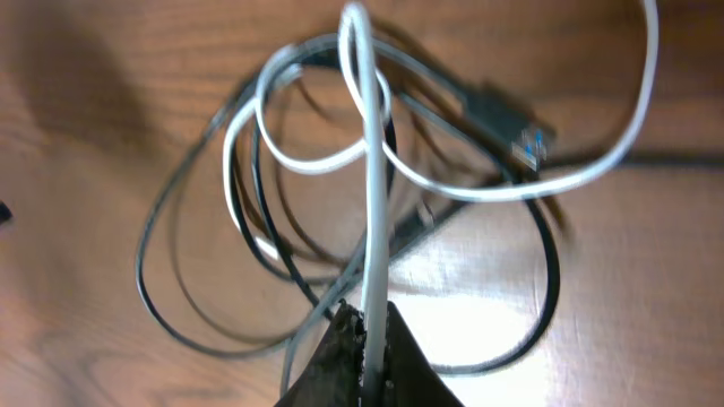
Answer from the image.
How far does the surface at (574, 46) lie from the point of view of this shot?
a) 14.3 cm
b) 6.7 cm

a) 14.3 cm

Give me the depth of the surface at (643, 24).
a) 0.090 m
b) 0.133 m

b) 0.133 m

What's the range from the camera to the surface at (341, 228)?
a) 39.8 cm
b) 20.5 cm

b) 20.5 cm

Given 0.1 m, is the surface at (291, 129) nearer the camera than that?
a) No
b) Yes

a) No

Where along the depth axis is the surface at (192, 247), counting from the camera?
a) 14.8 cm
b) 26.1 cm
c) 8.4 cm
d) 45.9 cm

b) 26.1 cm

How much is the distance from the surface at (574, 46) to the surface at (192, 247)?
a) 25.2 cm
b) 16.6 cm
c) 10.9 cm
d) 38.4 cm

a) 25.2 cm

